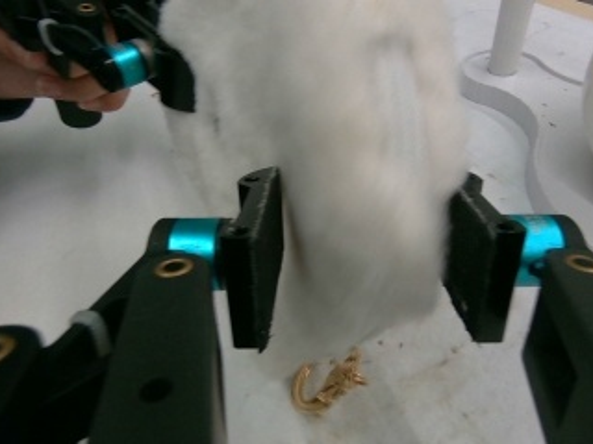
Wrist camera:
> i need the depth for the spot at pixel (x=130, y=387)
2.0 inches
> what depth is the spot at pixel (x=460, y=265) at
3.7 inches
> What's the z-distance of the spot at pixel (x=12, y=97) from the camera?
9.5 inches
